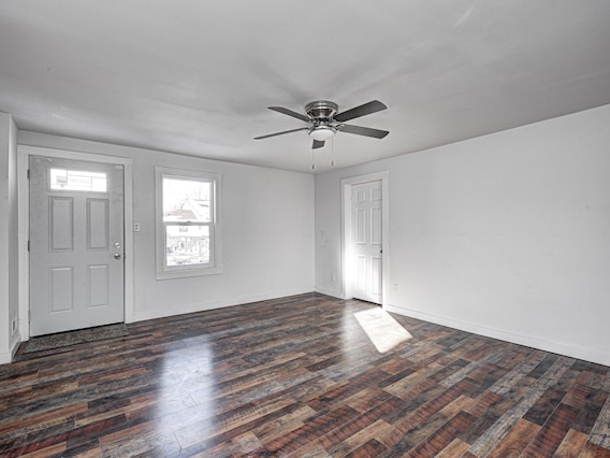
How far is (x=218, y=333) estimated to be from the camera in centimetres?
394

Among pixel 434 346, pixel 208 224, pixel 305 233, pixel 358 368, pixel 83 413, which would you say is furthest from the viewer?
pixel 305 233

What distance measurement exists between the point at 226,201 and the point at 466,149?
3541 mm

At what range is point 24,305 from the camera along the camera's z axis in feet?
11.9

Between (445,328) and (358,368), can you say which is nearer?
(358,368)

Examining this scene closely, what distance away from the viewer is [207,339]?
12.3 feet

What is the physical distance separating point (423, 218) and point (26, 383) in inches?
184

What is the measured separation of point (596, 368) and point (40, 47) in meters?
5.03

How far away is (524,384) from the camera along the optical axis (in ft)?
9.02

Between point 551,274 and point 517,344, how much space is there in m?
0.85

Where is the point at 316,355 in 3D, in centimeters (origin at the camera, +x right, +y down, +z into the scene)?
(11, 128, 331)

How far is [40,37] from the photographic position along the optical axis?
6.15 feet

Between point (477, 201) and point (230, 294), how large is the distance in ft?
12.6

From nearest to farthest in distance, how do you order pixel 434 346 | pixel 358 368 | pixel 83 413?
pixel 83 413 → pixel 358 368 → pixel 434 346

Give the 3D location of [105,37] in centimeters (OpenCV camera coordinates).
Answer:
(-117, -112, 188)

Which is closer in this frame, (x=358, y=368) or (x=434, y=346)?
(x=358, y=368)

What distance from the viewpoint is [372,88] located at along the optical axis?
102 inches

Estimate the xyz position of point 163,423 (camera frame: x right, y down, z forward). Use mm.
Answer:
(-943, 1292, 2147)

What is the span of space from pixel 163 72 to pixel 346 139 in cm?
228

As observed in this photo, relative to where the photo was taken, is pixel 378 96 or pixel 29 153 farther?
pixel 29 153

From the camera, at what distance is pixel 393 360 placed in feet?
10.5

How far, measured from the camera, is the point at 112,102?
2818 millimetres

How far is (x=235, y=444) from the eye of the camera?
1.95 metres
